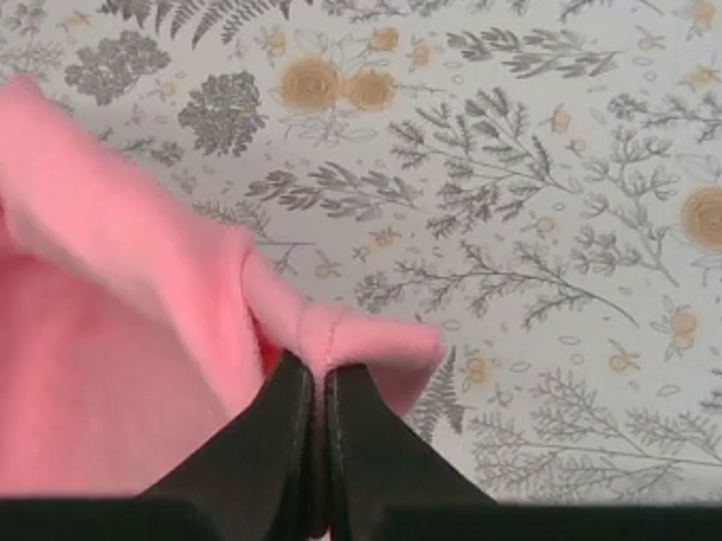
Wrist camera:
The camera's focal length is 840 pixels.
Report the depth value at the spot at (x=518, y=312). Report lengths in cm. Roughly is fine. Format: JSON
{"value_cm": 48}
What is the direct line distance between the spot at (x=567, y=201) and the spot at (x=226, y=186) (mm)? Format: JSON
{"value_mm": 210}
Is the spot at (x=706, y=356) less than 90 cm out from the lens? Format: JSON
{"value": true}
